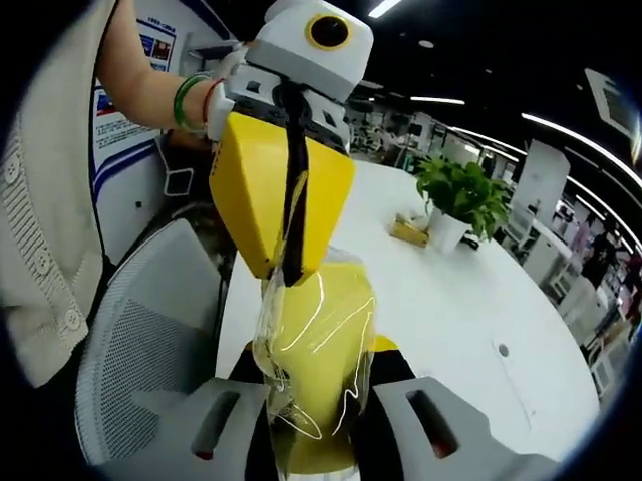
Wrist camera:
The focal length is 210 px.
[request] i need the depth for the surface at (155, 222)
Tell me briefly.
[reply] The surface at (155, 222) lies at roughly 1.73 meters from the camera.
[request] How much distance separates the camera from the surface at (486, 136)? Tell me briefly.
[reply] Along the camera's viewing axis, the surface at (486, 136) is 3.62 meters out.
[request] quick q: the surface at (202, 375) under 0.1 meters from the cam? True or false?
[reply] False
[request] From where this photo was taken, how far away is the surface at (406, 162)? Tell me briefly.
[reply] The depth of the surface at (406, 162) is 4.92 meters.
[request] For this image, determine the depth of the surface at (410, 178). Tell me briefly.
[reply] Seen from the camera, the surface at (410, 178) lies at a depth of 1.57 meters.
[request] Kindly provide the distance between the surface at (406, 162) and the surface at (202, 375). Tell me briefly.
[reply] The distance of the surface at (406, 162) from the surface at (202, 375) is about 5.65 meters.
